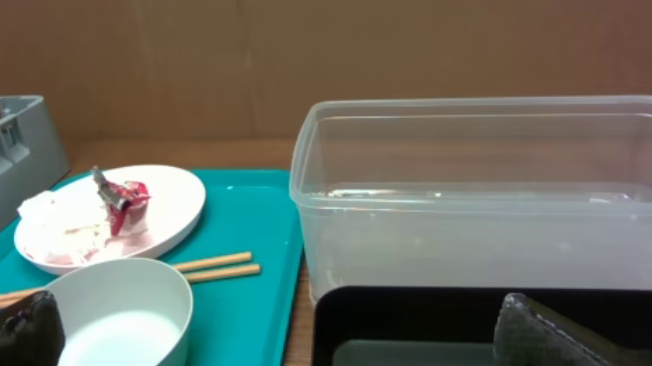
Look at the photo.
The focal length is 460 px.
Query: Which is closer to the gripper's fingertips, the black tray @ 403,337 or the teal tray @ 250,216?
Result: black tray
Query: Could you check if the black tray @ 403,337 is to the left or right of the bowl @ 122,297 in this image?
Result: right
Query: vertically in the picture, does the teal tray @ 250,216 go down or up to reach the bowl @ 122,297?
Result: down
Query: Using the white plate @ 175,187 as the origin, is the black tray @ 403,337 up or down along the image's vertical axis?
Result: down
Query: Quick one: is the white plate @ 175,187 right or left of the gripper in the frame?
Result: left
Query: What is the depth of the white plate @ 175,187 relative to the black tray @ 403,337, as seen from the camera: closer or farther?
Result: farther
